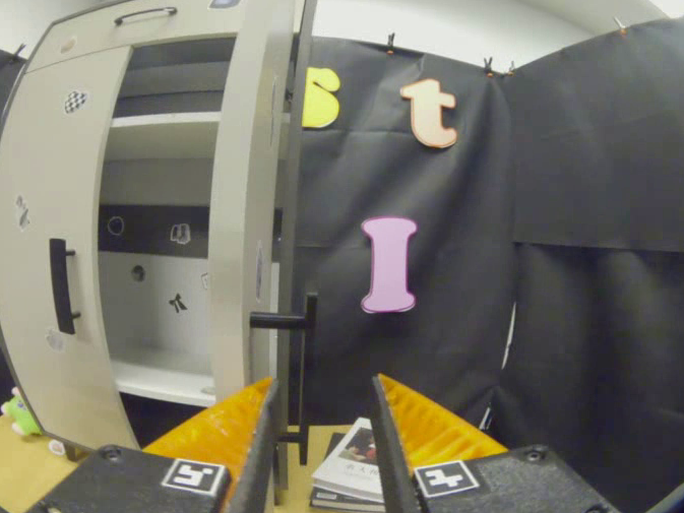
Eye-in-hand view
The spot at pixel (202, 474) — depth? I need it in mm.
59 mm
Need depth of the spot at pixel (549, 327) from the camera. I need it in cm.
82.5 cm
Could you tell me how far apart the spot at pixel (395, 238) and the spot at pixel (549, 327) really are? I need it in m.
0.574 m
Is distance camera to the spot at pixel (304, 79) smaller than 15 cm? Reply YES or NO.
NO
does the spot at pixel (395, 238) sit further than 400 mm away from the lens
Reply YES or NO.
YES
